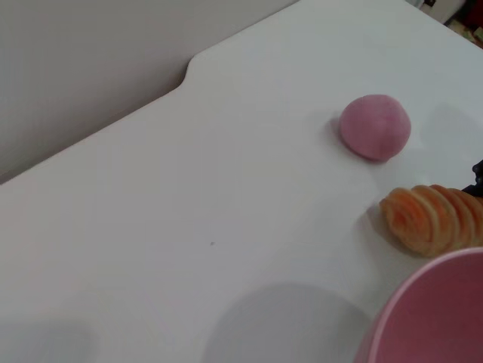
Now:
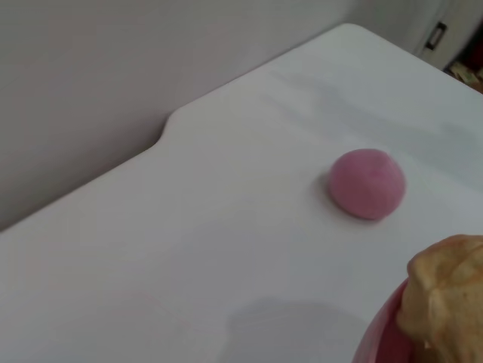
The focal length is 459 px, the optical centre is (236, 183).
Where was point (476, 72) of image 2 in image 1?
[473, 31]
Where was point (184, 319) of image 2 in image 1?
[217, 241]
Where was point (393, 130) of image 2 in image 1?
[398, 80]
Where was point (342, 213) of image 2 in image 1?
[351, 154]
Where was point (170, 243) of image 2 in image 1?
[199, 178]
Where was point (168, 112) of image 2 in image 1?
[188, 57]
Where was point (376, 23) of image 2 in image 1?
out of view
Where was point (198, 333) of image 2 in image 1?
[230, 252]
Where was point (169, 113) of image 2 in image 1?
[189, 58]
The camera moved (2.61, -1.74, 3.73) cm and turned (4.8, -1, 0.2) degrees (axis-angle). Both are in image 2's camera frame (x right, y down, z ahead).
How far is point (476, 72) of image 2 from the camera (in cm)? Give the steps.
In image 1: (473, 31)
Lens distortion: small
Corrected for the turn = (473, 31) rotated by (-4.8, 1, -0.2) degrees = (477, 71)
Disparity in x = 477 - 476 = 1 px, too small to triangulate
Depth by eye ~ 242.8 cm
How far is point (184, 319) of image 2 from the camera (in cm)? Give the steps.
In image 1: (217, 241)
Lens distortion: small
Corrected for the turn = (217, 241) rotated by (-4.8, 1, -0.2) degrees = (225, 281)
Disparity in x = 225 - 184 = 41 px
Pixels from centre = 225 - 236 = -11 px
Depth = (focal length * move right - pixels from centre * move ahead) / disparity = (459 * 2.61 - (-11) * 3.73) / 41 = (1197.99 - (-41.03)) / 41 = 1239.02 / 41 = 30.2 cm
